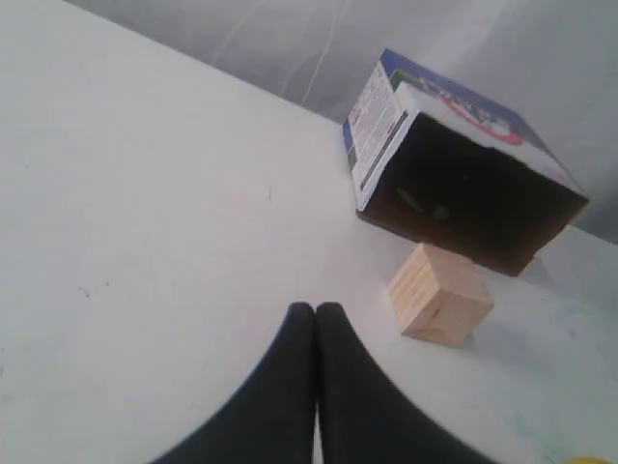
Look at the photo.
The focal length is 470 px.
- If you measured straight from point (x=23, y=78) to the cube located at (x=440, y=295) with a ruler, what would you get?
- 16.5 inches
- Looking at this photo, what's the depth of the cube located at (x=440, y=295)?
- 15.2 inches
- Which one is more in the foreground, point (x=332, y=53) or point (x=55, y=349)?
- point (x=55, y=349)
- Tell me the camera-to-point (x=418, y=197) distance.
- 21.5 inches
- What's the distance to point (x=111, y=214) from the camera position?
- 14.1 inches
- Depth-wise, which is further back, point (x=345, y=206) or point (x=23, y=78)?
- point (x=345, y=206)
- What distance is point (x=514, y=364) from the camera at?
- 17.9 inches
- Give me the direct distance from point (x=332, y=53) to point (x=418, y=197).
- 10.6 inches
